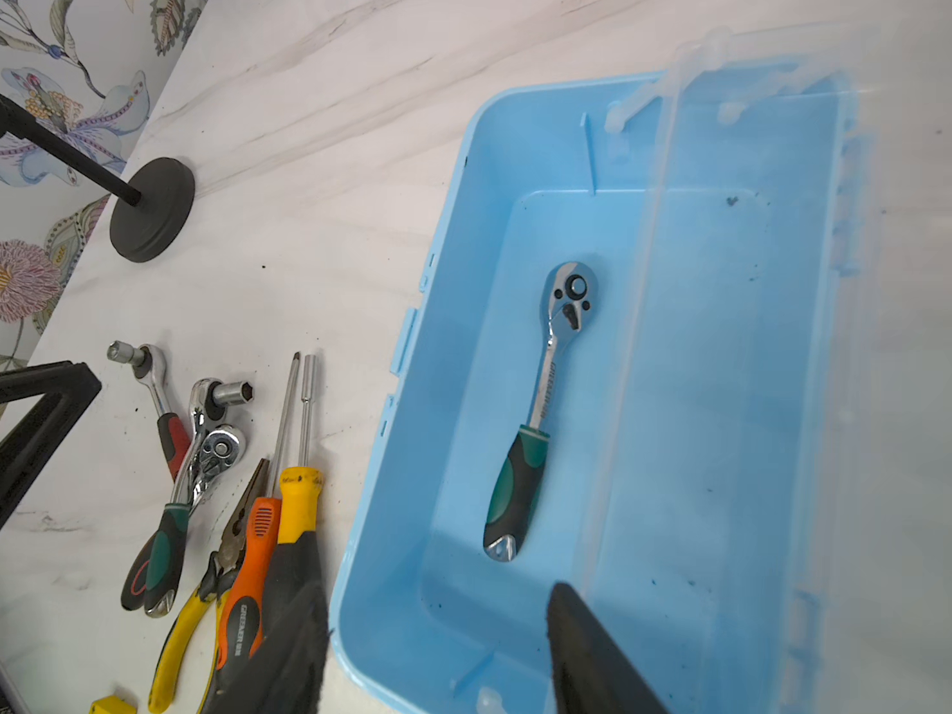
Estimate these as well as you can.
Q1. Suppose the orange screwdriver at (240, 636) slid a tiny bit left within the picture. Would its on-screen distance from the handle at (515, 491) grow?
A1. yes

Q2. Is the x-value of the yellow screwdriver at (296, 556) larger than that of the handle at (515, 491) in the image?
A2. no

Q3. Is a rightward sweep from the image centre the one that risks meeting the yellow screwdriver at (296, 556)?
A3. no

Q4. If the image is revealed gradually from the bottom up, which of the handle at (515, 491) or the orange screwdriver at (240, 636) appears first?
A4. the orange screwdriver

